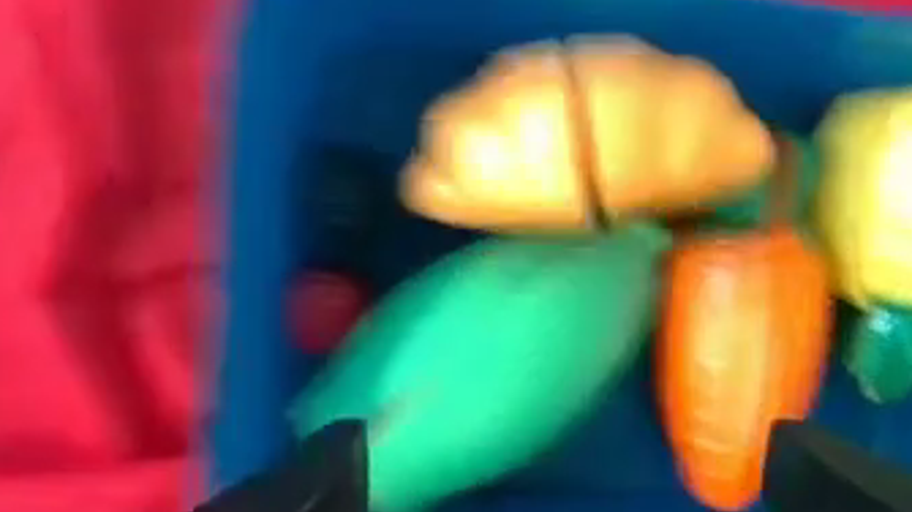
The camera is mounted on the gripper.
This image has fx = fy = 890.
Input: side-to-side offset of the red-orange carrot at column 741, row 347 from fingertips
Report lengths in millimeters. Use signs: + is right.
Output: 41
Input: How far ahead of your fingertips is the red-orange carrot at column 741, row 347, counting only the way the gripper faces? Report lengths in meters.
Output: 0.080
